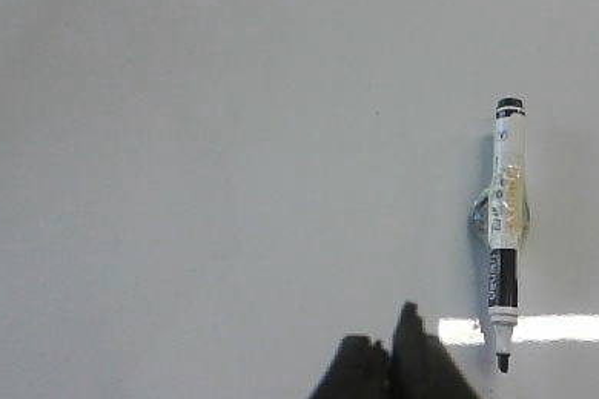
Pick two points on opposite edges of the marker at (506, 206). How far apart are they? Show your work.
Physical span ≈ 13.4 cm
Opposite edges: (506, 98), (506, 370)
Span in the image = 370 - 98 = 272 px
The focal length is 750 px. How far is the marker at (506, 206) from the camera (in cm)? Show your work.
Distance = focal length × physical span / span in the image = 750 × 13.4 / 272 = 36.9 cm
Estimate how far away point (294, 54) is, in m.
0.408
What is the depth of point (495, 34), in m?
0.414
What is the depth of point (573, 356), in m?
0.372
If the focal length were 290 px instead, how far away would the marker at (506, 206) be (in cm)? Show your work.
Distance = focal length × physical span / span in the image = 290 × 13.4 / 272 = 14.3 cm
